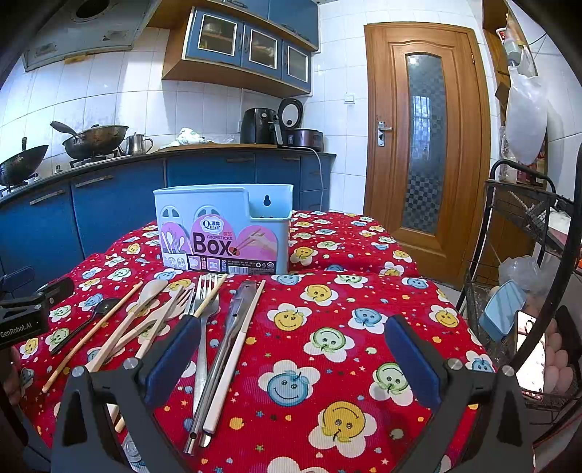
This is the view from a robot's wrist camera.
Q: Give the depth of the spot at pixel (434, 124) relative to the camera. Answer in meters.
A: 1.025 meters
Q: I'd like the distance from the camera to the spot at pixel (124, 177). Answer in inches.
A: 22.7 inches
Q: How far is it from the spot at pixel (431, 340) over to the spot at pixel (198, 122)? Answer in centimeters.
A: 154.3 centimeters
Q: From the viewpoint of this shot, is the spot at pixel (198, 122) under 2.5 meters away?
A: yes
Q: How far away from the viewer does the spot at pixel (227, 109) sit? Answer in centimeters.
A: 128.5 centimeters
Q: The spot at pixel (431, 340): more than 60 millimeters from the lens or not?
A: yes
